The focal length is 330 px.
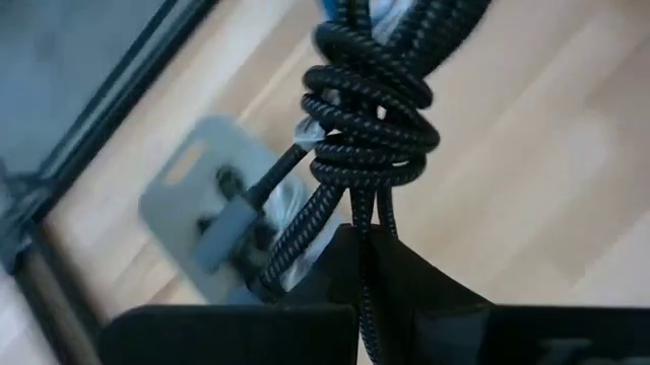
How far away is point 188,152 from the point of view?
13.66 inches

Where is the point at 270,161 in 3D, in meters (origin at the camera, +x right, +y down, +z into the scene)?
(-0.066, -0.028, 0.381)

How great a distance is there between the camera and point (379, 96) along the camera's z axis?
90mm

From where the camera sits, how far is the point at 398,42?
0.09 metres

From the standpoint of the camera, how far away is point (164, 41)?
0.45 m

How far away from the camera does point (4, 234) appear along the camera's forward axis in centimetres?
47.6

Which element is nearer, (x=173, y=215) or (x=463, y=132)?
(x=463, y=132)

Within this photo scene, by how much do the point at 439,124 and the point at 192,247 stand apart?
289 millimetres

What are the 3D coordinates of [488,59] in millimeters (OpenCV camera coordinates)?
(164, -130, 334)

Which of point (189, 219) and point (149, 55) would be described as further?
point (149, 55)

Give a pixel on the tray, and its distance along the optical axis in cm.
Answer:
[179,181], 36.2 cm

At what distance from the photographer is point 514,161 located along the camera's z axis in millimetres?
312

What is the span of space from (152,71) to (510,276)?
50.2 cm

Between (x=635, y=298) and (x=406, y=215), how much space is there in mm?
196

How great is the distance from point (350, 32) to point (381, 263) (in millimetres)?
61

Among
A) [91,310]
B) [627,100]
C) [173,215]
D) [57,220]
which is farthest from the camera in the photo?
[57,220]

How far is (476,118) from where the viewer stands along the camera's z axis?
328 millimetres

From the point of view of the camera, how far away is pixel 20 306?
455 millimetres

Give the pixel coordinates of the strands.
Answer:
(364,218)
